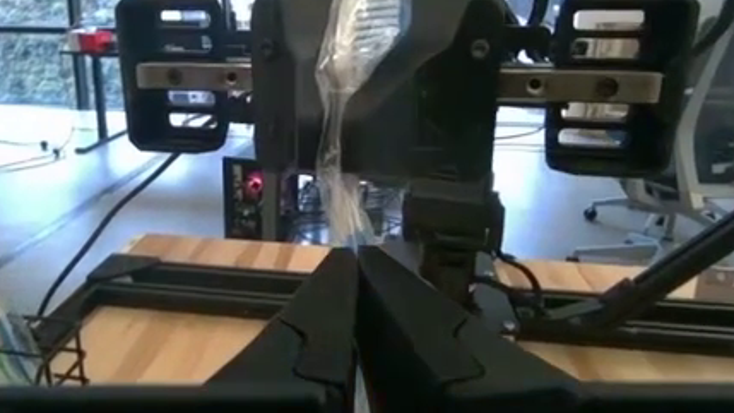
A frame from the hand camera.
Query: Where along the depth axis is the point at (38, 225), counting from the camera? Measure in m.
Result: 2.794 m
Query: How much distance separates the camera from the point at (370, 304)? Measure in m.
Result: 0.087 m
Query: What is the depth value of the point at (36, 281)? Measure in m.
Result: 2.288 m
